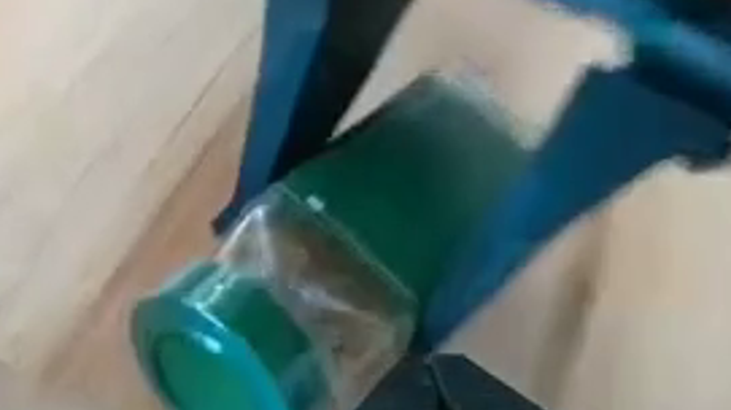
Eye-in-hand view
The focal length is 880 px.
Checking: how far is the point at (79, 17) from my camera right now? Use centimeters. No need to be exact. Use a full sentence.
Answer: Looking through the camera, the point at (79, 17) is about 25 cm away.
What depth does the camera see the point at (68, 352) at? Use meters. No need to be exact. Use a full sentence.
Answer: Seen from the camera, the point at (68, 352) lies at a depth of 0.20 m.
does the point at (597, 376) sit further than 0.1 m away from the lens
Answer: Yes.
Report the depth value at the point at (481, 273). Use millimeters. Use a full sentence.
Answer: Measured from the camera, the point at (481, 273) is 173 mm away.
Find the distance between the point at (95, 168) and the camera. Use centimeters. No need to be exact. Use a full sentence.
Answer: The camera sees the point at (95, 168) at a depth of 22 cm.
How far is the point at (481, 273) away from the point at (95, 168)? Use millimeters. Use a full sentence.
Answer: Measured point to point, the point at (481, 273) and the point at (95, 168) are 109 mm apart.
